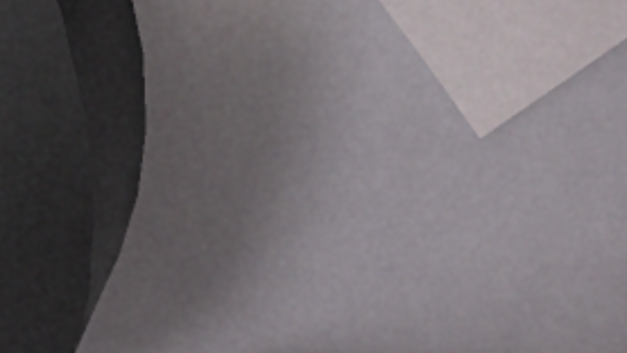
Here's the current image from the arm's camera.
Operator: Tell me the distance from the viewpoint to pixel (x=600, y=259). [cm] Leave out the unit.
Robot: 9.3
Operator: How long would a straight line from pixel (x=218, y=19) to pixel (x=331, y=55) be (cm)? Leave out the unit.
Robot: 1.4
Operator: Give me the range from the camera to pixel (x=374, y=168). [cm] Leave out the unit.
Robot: 8.7
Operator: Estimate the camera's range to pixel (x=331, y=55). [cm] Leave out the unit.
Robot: 8.2
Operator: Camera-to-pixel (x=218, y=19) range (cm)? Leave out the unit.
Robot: 8.0
